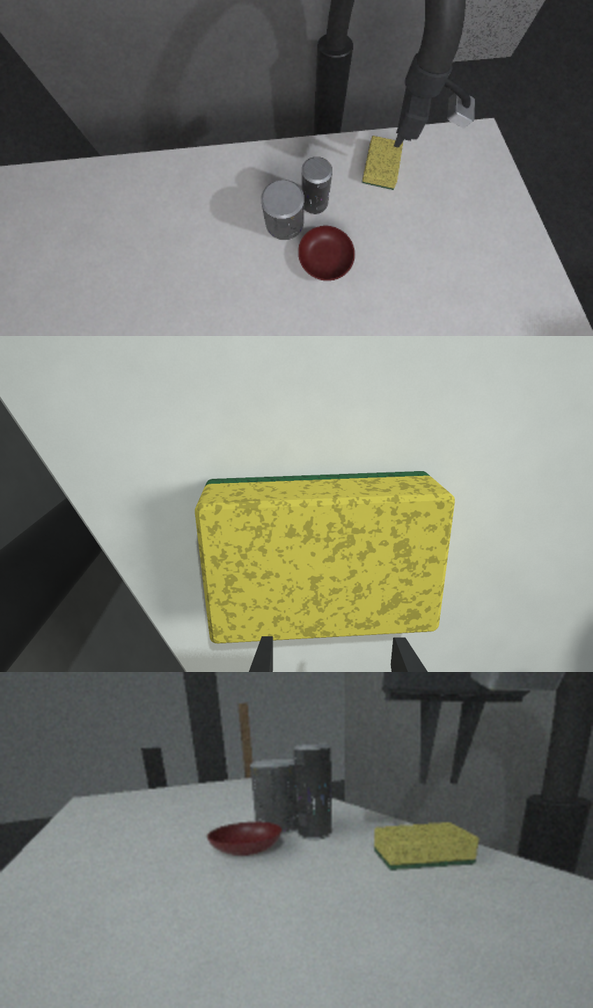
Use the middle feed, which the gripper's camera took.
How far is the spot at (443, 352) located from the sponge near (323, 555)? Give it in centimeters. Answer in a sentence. A string stretched from the spot at (443, 352) to the sponge near (323, 555) would measure 9.7 centimeters.
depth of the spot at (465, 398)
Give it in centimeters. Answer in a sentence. The camera is separated from the spot at (465, 398) by 18.1 centimeters.
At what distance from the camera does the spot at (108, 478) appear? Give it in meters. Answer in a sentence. Measured from the camera, the spot at (108, 478) is 0.185 meters away.
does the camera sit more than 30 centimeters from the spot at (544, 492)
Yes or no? no
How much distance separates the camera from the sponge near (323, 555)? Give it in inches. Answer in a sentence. The camera is separated from the sponge near (323, 555) by 6.6 inches.
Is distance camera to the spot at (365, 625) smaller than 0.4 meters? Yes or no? yes
